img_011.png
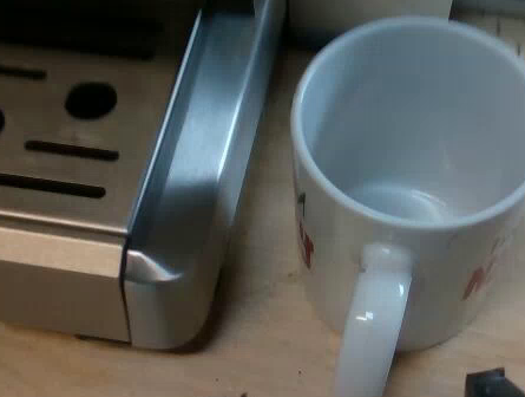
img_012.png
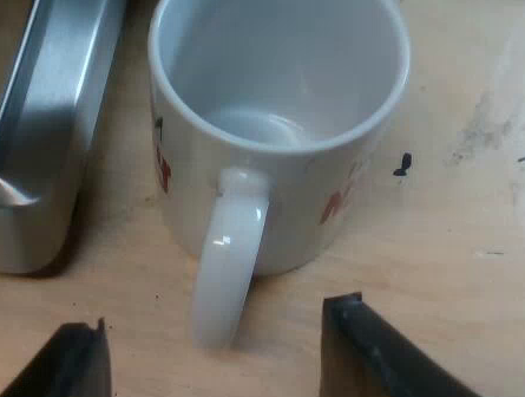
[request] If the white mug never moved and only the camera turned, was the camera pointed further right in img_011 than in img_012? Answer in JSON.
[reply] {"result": "no"}
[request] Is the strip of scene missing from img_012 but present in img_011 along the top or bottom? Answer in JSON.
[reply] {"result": "top"}
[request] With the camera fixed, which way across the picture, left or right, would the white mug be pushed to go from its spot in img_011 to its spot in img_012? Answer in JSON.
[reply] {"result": "left"}
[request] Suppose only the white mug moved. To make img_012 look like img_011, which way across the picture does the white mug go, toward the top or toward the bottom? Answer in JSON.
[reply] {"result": "toward the bottom"}
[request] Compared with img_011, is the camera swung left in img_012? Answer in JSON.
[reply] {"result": "no"}
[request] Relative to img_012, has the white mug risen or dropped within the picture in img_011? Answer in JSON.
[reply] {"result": "dropped"}
